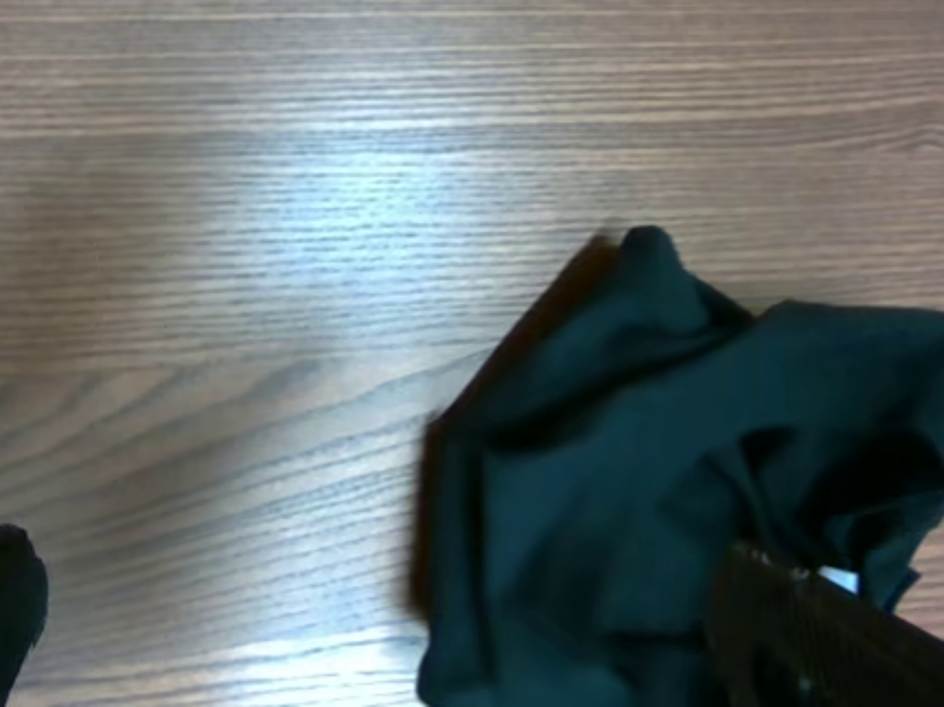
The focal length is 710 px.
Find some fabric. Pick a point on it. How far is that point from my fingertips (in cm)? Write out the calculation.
Where the fingertips would meet: pixel (370, 566), depth ≈ 9.5 cm
Fabric: pixel (693, 425), depth ≈ 28.7 cm
Forward = object depth - fingertip depth = 28.7 - 9.5 = 19.2 cm
Right of the fingertips ≈ 12.9 cm
Down from the fingertips ≈ 1.1 cm
Straight-line distance = √(forward² + right² + down²) = √(19.2² + 12.9² + 1.1²) = 23.2 cm
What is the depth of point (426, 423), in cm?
30.2
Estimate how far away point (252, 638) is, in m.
0.296
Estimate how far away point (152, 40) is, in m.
0.267
